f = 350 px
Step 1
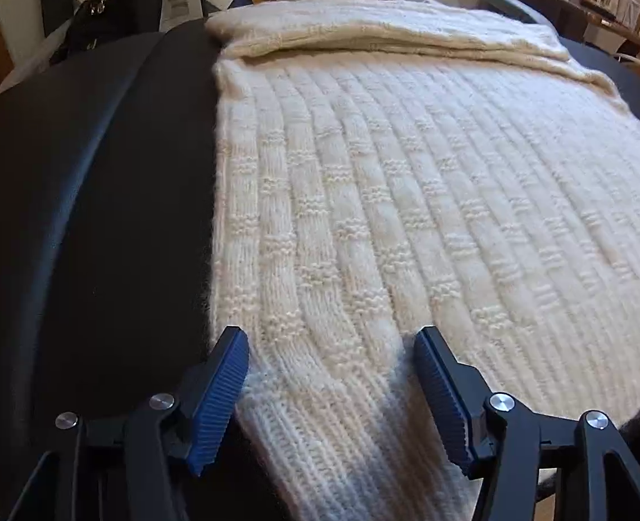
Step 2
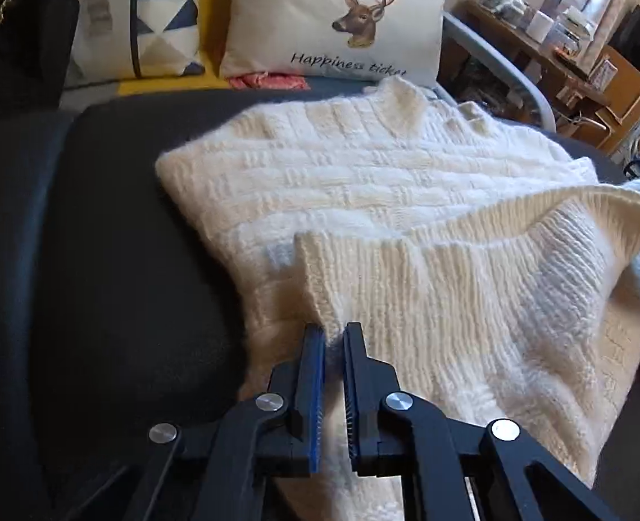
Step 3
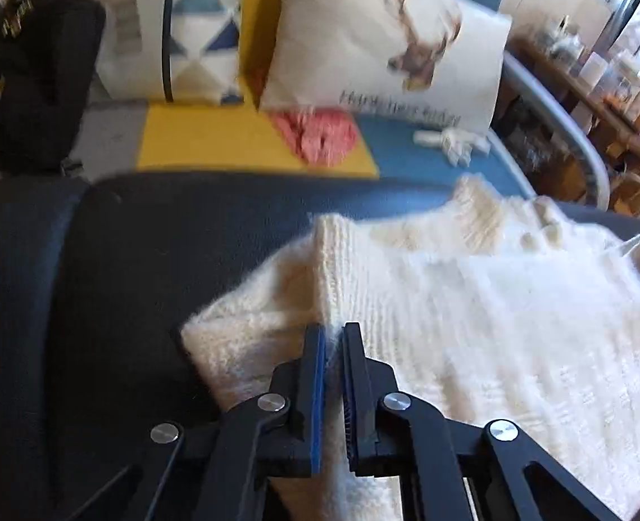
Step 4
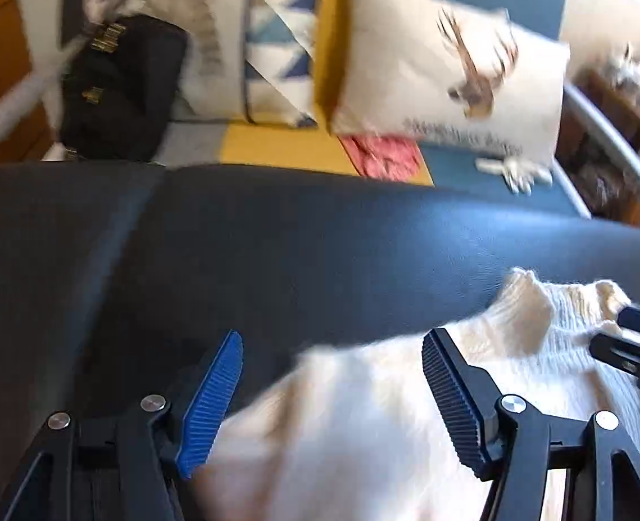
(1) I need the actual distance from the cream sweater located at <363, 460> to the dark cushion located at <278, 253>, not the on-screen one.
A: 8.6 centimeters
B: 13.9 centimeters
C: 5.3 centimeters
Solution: B: 13.9 centimeters
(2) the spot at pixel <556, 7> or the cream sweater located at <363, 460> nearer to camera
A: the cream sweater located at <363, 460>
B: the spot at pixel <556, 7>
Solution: A: the cream sweater located at <363, 460>
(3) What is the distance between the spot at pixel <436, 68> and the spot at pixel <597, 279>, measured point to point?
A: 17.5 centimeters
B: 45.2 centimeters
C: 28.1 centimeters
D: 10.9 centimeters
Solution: B: 45.2 centimeters
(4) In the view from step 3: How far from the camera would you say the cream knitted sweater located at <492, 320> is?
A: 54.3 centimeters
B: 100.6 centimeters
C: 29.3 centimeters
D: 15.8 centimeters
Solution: D: 15.8 centimeters
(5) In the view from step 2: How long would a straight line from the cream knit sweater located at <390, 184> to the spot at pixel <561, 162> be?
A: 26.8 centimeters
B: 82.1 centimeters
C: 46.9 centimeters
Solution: A: 26.8 centimeters
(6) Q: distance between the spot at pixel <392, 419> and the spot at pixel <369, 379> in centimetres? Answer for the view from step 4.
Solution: 2.5 centimeters
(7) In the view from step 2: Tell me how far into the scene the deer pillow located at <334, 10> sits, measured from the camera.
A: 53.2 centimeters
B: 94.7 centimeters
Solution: A: 53.2 centimeters
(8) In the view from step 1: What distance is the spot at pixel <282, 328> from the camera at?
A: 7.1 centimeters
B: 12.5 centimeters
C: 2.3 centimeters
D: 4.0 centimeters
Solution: B: 12.5 centimeters
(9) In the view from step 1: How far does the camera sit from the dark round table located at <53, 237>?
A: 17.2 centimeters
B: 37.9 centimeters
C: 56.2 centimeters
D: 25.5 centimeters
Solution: A: 17.2 centimeters
